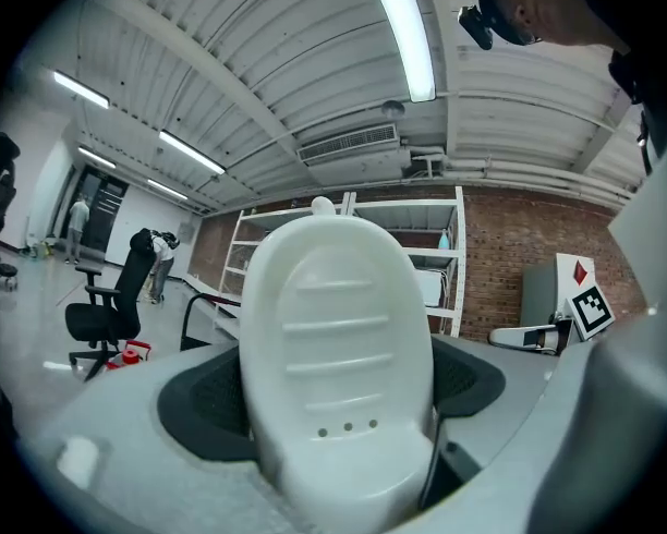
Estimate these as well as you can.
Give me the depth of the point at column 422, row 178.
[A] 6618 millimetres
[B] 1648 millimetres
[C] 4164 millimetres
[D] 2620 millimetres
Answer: B
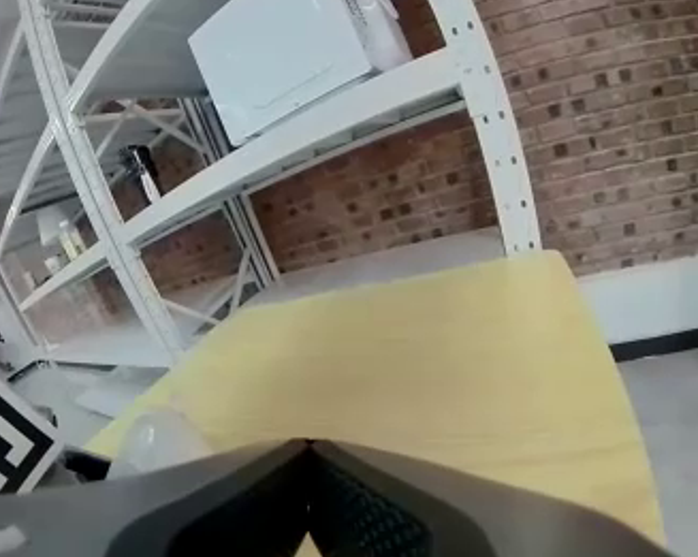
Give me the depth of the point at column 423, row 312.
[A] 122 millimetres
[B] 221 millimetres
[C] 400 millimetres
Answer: C
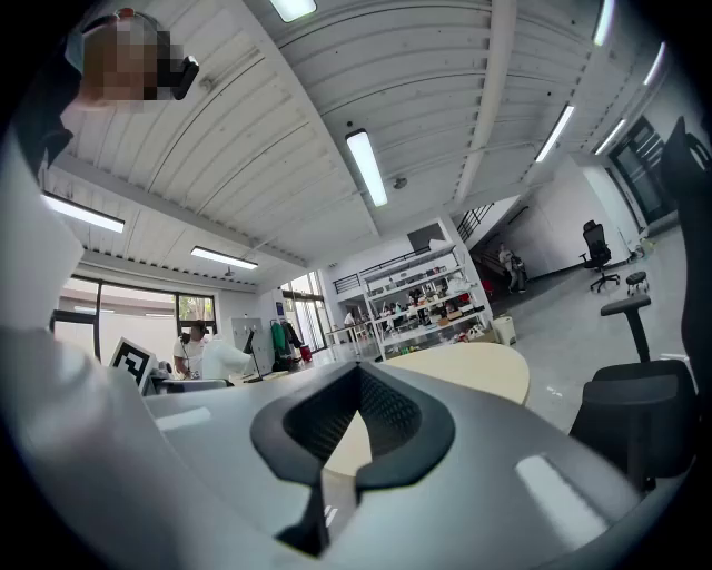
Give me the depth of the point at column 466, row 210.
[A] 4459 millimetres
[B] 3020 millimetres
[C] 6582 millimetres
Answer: B
